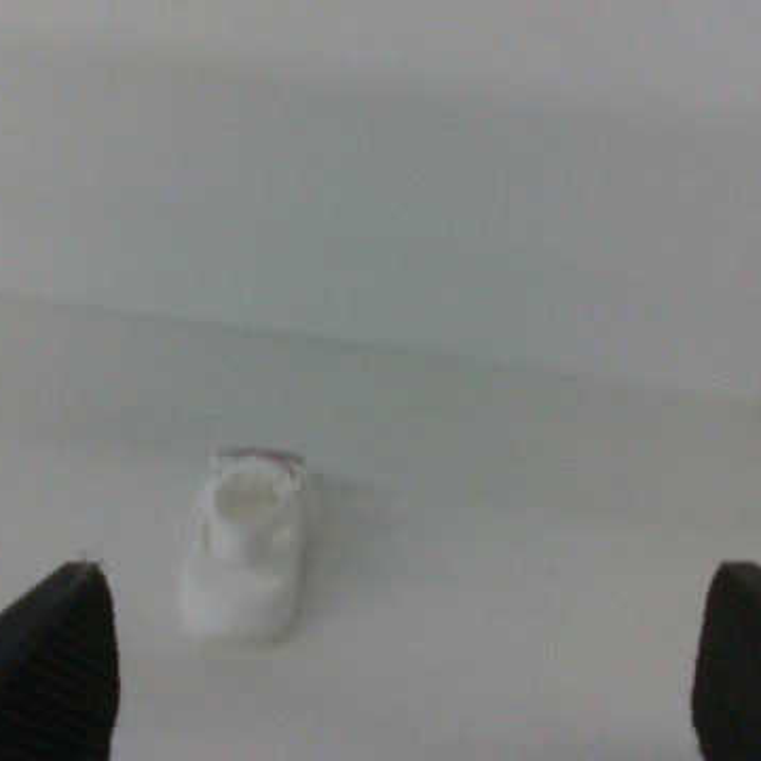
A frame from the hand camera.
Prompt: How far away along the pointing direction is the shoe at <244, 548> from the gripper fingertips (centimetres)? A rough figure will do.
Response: 23 cm

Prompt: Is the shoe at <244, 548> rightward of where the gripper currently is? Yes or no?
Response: no

